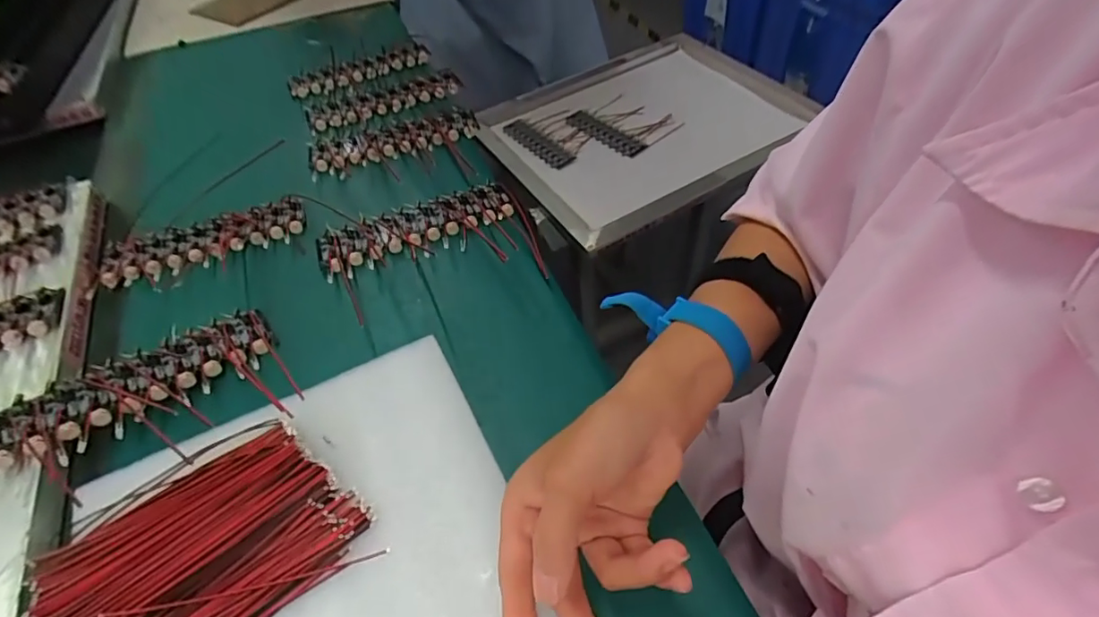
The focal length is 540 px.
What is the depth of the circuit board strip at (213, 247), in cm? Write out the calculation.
Endpoints: (97, 274), (304, 217)
Physical size ≈ 17.8 cm
Size in pixels = √((304 − 97)² + (274 − 217)²) = 215 px
Depth = focal length × physical size / size in pixels = 540 × 17.8 / 215 = 44.7 cm
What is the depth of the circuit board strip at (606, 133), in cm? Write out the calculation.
Endpoints: (569, 115), (642, 151)
Physical size ≈ 14.6 cm
Size in pixels = √((642 − 569)² + (151 − 115)²) = 81 px
Depth = focal length × physical size / size in pixels = 540 × 14.6 / 81 = 97.3 cm
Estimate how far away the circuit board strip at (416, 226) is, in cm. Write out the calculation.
Endpoints: (318, 260), (515, 205)
Physical size ≈ 16.8 cm
Size in pixels = √((515 − 318)² + (260 − 205)²) = 205 px
Depth = focal length × physical size / size in pixels = 540 × 16.8 / 205 = 44.3 cm
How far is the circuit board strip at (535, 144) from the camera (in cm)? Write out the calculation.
Endpoints: (510, 122), (568, 164)
Physical size ≈ 12.8 cm
Size in pixels = √((568 − 510)² + (164 − 122)²) = 72 px
Depth = focal length × physical size / size in pixels = 540 × 12.8 / 72 = 96.0 cm
